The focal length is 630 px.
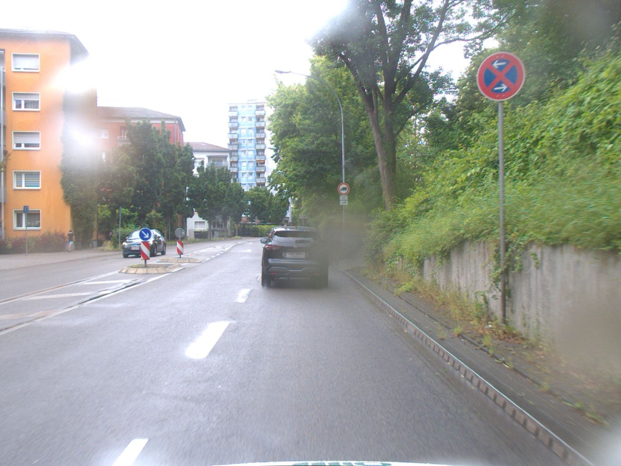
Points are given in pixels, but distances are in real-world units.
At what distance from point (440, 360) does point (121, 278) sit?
43.8 feet

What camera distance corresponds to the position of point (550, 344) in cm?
702

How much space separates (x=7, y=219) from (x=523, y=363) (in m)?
46.8

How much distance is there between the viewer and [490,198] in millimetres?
8765

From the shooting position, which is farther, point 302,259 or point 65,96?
point 65,96

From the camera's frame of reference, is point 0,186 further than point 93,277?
Yes

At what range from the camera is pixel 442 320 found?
9.62 metres

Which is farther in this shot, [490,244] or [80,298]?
[80,298]

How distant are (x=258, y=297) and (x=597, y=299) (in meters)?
8.98

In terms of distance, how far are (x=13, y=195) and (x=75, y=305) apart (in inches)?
1518

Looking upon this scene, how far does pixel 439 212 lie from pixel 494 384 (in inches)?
322

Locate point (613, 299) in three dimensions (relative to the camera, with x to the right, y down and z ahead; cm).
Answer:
(277, 58, 572)

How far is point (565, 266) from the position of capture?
22.1 feet

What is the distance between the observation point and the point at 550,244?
701 cm

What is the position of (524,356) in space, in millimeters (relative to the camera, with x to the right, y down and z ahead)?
(2311, 1267, 6765)

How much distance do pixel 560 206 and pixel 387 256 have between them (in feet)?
40.0

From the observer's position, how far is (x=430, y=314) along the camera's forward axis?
10.5 metres

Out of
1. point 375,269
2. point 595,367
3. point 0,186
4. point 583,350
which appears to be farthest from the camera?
point 0,186

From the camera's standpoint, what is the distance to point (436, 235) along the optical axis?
38.3ft

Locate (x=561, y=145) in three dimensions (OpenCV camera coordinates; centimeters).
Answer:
(344, -114, 859)

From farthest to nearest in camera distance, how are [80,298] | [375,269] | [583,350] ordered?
[375,269] → [80,298] → [583,350]

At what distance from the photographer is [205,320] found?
1038 centimetres

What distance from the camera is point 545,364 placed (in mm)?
6371
